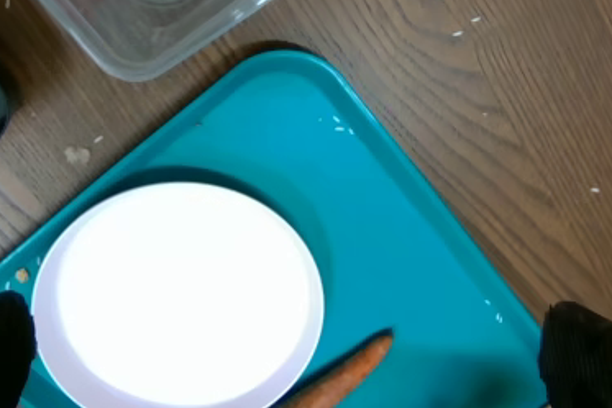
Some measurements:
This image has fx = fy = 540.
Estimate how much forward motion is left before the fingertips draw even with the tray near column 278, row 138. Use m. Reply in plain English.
Ignoring sideways offset, the tray near column 278, row 138 is ahead of the fingertips along the approach axis by 0.239 m.
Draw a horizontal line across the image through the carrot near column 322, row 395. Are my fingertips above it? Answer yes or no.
Yes.
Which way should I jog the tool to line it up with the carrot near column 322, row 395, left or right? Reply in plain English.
Horizontally, the carrot near column 322, row 395 is offset from the gripper to the right.
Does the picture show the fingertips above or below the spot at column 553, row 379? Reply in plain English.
The fingertips appear above the spot at column 553, row 379 in the picture.
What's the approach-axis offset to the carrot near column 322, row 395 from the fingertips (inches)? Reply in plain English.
Depth-wise, along the approach, the carrot near column 322, row 395 lies in front of the fingers by 7.4 in.
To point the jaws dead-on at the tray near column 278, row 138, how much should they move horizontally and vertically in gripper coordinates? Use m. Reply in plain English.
The alignment correction needed for the tray near column 278, row 138 in the tool frame is 0.007 m to the left and 0.082 m down.
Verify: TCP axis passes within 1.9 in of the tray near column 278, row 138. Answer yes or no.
no
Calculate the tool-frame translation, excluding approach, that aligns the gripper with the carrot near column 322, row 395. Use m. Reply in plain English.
In the tool frame, pointing the fingers straight at the carrot near column 322, row 395 calls for a shift of 0.024 m to the right and 0.262 m down.
